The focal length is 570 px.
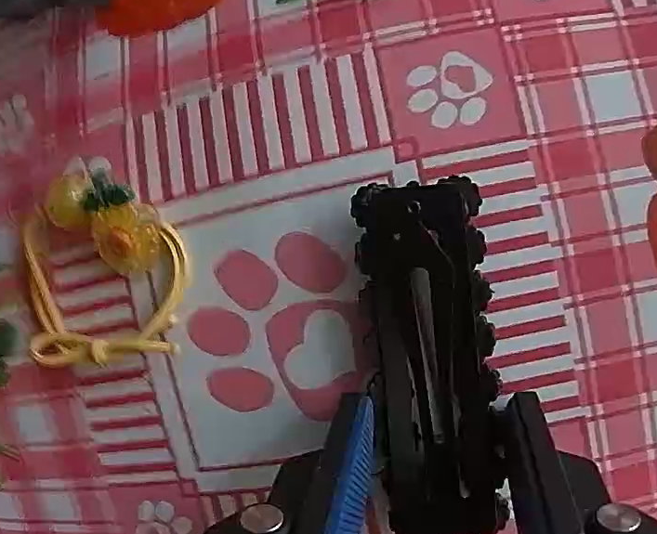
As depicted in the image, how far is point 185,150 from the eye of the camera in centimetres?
13.9

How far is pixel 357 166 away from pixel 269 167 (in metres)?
0.02

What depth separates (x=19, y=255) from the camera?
15.1 cm

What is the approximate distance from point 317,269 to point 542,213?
0.05m

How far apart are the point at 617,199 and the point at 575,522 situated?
0.07 meters

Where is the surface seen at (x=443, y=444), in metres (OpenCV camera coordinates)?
(0.024, 0.039, 0.118)

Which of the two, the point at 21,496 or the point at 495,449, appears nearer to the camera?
the point at 495,449

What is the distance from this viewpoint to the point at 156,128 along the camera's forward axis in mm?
141

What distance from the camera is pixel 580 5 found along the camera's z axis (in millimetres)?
117

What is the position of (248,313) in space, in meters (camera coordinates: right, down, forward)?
(-0.019, 0.011, 0.134)

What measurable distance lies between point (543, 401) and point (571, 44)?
83 millimetres

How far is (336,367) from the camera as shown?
0.13 meters

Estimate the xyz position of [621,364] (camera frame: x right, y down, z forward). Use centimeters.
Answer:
(6.4, 2.2, 11.3)

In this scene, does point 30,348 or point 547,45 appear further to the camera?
point 30,348

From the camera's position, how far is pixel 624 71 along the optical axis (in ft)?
0.38

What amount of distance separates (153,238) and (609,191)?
0.11 metres

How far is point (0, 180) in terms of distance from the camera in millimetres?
154

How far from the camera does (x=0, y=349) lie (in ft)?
0.50

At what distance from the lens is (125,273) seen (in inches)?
5.57

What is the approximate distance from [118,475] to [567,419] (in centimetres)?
11.7

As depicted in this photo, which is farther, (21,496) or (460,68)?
(21,496)
